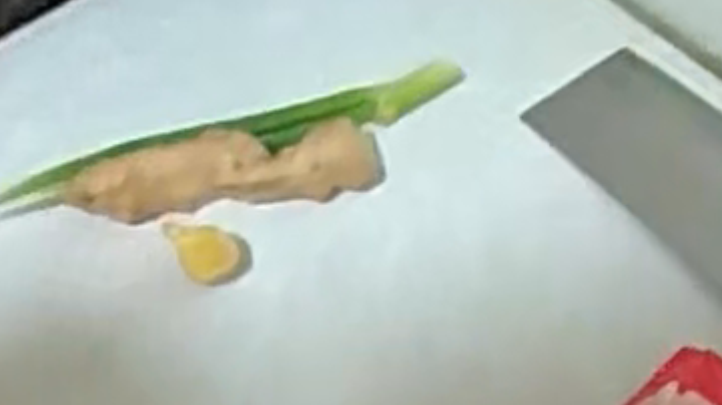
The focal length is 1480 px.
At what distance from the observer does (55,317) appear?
693 millimetres

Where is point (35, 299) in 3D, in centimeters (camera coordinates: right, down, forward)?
(-14.9, 4.5, 69.6)

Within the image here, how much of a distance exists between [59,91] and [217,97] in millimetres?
82

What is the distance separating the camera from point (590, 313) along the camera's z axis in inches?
27.24

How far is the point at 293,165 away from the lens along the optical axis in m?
0.710

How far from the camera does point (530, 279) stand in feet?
2.301

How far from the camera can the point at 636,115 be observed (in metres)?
0.729

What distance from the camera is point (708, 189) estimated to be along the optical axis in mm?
707

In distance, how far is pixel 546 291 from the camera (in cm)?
69.8

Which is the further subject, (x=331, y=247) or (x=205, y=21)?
(x=205, y=21)

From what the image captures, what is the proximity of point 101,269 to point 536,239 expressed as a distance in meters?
0.204

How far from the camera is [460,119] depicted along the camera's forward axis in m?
0.734

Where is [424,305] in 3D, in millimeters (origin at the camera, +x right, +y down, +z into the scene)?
(30, 49, 700)

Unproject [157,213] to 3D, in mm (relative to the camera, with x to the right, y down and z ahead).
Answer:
(-96, 5, 715)

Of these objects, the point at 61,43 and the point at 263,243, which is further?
the point at 61,43

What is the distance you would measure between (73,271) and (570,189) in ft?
0.781

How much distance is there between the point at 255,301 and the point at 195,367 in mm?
42

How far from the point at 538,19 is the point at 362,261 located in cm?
16.7

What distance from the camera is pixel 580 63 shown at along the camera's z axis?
2.480 feet

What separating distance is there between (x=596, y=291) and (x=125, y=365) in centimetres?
22.1
